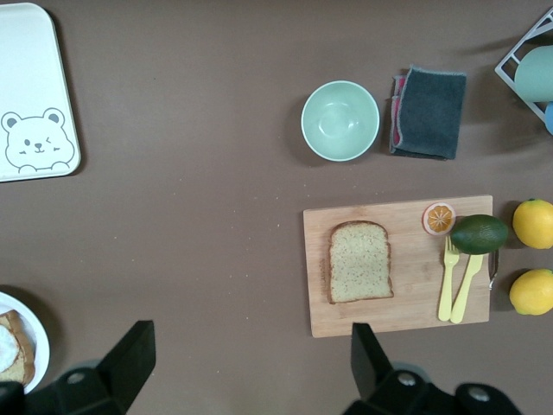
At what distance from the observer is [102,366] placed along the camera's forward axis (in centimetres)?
11.4

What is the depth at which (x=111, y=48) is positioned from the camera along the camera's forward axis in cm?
54.0

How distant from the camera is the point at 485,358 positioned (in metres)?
0.64

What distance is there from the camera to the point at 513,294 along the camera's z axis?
59.2cm

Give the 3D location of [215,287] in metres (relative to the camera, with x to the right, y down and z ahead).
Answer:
(-0.115, 0.143, 0.610)

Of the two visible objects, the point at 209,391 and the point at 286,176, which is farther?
the point at 209,391

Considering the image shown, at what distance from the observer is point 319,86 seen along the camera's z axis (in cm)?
55.3

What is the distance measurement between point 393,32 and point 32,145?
2.074 feet

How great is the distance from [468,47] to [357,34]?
0.612 feet

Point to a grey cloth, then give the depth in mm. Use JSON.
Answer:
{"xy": [427, 112], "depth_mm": 545}

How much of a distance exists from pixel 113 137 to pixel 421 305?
0.62 meters

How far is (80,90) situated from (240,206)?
32.7cm

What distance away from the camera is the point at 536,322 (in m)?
0.63

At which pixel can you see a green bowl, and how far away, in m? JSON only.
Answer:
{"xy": [340, 120], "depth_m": 0.549}

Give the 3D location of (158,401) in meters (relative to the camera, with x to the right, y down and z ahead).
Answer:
(-0.235, 0.377, 0.649)

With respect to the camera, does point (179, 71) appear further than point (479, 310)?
No

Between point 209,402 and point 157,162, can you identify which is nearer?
point 157,162

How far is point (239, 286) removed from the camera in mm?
611

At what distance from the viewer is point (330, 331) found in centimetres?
61.4
